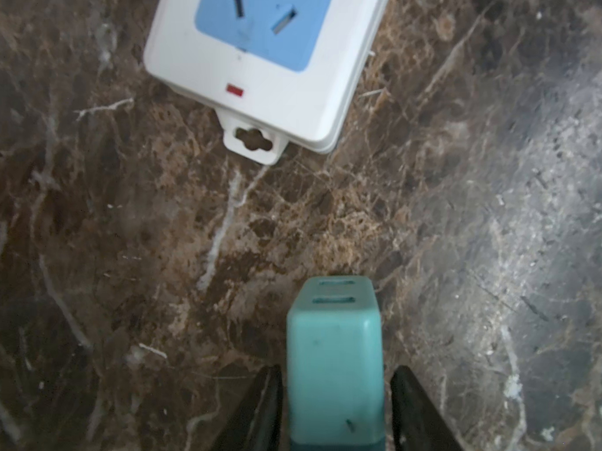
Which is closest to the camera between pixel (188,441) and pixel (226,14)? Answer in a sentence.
Looking at pixel (188,441) and pixel (226,14), the camera sits closer to pixel (226,14).

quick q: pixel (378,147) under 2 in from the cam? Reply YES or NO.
NO.

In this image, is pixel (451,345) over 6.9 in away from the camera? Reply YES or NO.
NO.

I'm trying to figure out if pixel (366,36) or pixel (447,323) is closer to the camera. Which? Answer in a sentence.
Looking at pixel (366,36) and pixel (447,323), the camera sits closer to pixel (366,36).

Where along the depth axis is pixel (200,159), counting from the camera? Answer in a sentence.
By my estimate, pixel (200,159) is 4.8 in from the camera.

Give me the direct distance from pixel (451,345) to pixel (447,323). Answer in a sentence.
As the crow flies, pixel (451,345) to pixel (447,323) is 0.3 in.

